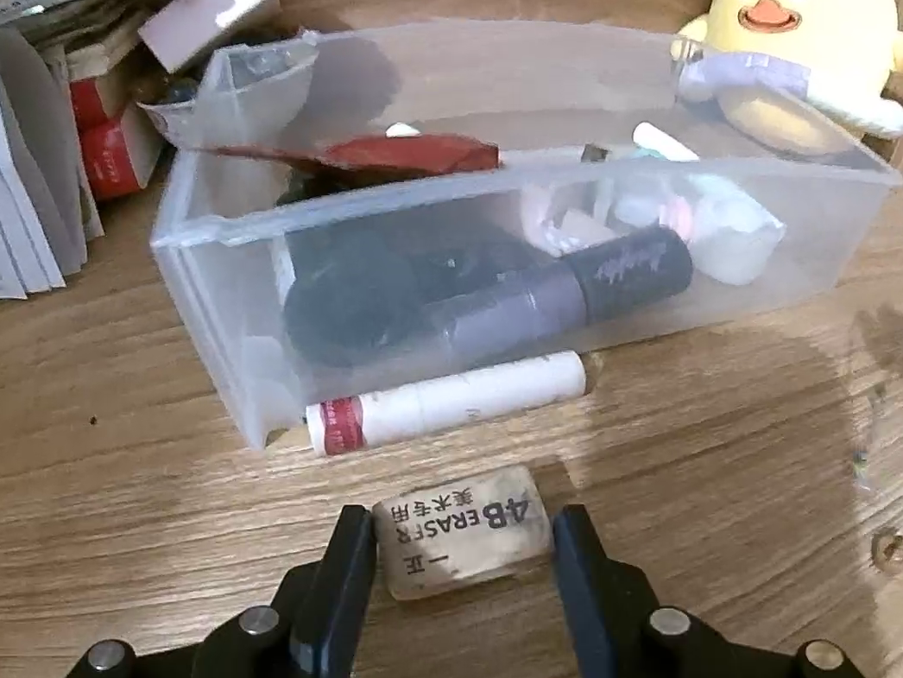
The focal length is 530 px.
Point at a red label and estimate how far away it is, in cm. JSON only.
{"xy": [344, 434], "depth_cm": 14.3}
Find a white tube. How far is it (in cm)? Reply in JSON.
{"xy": [492, 392], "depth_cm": 15.3}
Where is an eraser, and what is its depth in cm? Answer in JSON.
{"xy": [464, 532], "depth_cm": 11.8}
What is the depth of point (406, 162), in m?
0.16
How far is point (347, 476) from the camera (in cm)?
14.8
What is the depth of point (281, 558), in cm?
13.1
